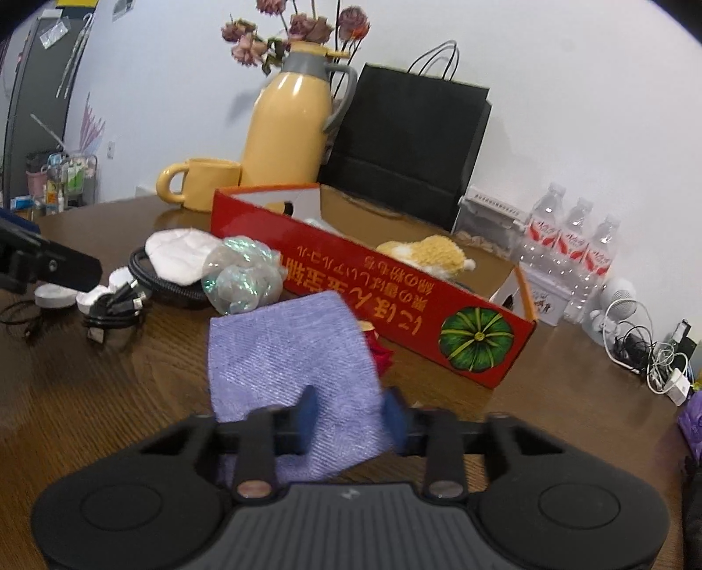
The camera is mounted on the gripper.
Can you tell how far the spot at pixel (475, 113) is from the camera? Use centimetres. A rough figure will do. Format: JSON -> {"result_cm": 43}
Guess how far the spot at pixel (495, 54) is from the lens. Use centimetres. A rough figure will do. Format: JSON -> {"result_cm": 45}
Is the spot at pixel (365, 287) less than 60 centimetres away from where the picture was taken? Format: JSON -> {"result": true}
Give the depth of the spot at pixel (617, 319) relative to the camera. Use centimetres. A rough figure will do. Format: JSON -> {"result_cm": 46}
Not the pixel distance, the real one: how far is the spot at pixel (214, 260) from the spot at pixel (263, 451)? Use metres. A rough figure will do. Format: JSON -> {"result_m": 0.18}
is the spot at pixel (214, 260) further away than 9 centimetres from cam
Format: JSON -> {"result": true}
